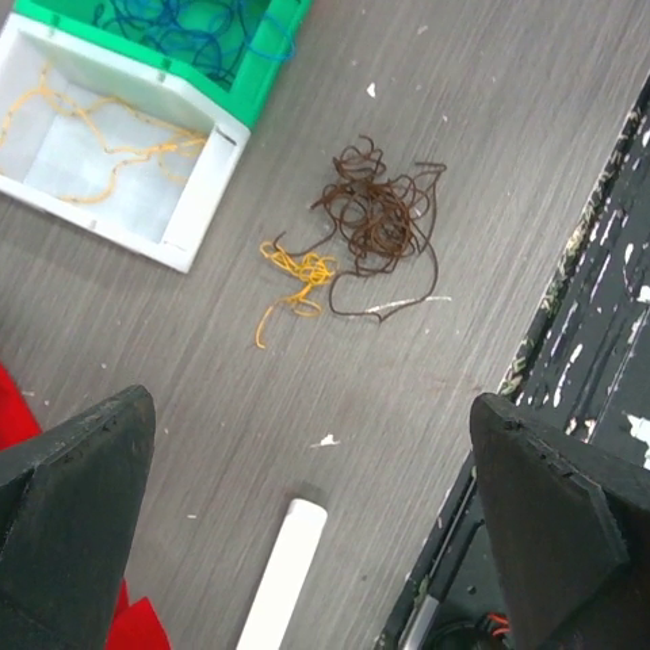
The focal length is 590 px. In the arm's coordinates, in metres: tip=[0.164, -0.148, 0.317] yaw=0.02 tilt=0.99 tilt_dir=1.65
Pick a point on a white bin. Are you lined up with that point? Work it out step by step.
White bin: pixel (50, 163)
Spot straight below the gripper: (352, 395)
Error right in the picture ~ -0.248 m
Error up in the picture ~ 0.191 m
Picture right, in the arm's axes = (cos(yaw), sin(yaw)) = (cos(0.02), sin(0.02)) = (1.000, 0.020)
Picture up, in the arm's axes = (-sin(yaw), cos(yaw)) = (-0.020, 1.000)
Move = error right * picture right + error up * picture up = -0.248 * (1.000, 0.020) + 0.191 * (-0.020, 1.000) = (-0.252, 0.186) m
Target = tip + move = (0.164, -0.148) + (-0.252, 0.186) = (-0.088, 0.038) m
Distance to move = sqrt((-0.252)**2 + 0.186**2) = 0.313 m
Lined up (within 0.02 m)? 0.313 >= 0.02, so no
